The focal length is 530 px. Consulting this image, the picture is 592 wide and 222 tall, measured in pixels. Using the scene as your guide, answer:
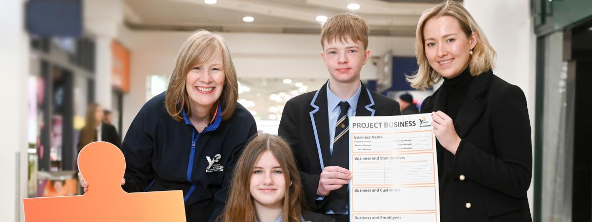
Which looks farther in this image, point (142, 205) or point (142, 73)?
point (142, 73)

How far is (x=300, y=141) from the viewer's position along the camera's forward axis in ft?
7.01

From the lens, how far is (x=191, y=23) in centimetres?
756

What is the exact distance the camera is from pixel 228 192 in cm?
212

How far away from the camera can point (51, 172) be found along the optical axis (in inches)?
247

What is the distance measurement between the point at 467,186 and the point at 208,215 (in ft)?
3.37

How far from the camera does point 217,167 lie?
83.5 inches

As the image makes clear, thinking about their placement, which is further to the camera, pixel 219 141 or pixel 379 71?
pixel 379 71

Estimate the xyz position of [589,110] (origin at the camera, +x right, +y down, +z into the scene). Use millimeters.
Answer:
(2197, -6, 3980)

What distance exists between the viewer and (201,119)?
2191 mm

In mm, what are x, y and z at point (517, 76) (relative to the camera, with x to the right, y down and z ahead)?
(1962, -303, 4703)

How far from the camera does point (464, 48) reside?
71.1 inches

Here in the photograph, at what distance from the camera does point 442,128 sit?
1.69 meters

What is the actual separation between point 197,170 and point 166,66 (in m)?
5.69

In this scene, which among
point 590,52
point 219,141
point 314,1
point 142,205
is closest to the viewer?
point 142,205

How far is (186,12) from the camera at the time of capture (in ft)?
24.0

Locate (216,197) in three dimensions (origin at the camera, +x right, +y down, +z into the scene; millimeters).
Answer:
(-318, 344, 2123)

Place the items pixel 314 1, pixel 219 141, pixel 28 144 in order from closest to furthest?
pixel 219 141, pixel 28 144, pixel 314 1

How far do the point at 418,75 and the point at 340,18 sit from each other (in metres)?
0.41

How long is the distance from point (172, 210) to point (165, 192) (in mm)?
65

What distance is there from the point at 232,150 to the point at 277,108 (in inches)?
231

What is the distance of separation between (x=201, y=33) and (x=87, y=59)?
5323 mm
